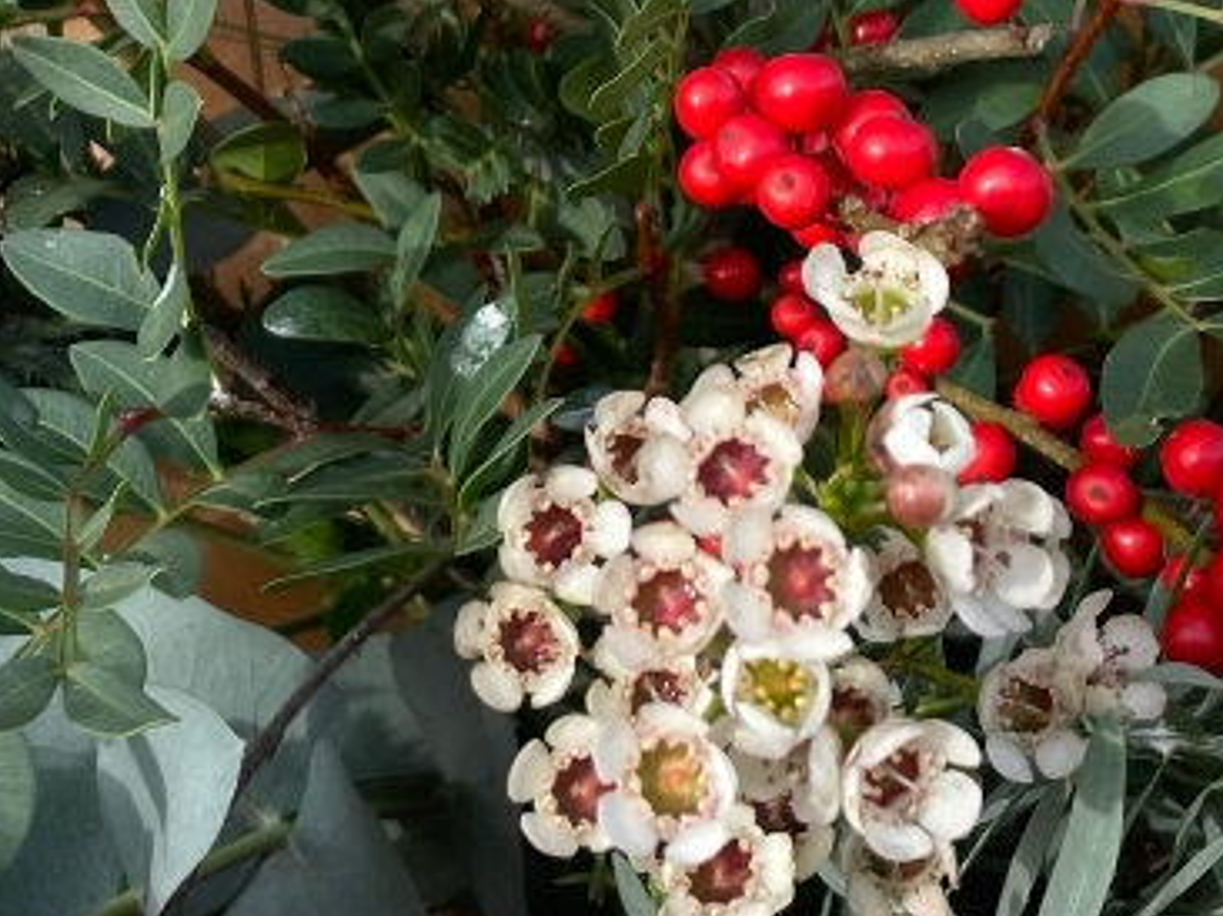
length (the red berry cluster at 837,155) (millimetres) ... 46
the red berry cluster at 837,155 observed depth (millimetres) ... 366
